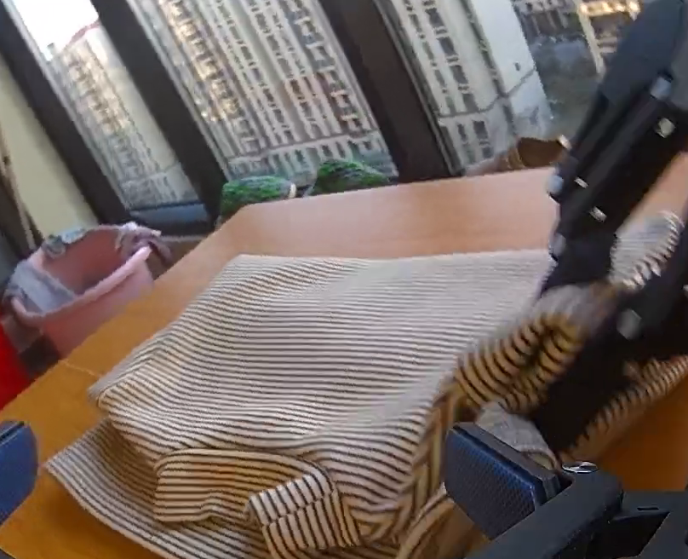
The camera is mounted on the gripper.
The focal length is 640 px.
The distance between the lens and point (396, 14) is 3.5 ft.
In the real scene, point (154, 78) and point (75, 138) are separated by 2.1 ft, point to point.
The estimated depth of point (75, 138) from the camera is 6.5 ft.
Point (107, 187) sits 6.8 ft from the camera.
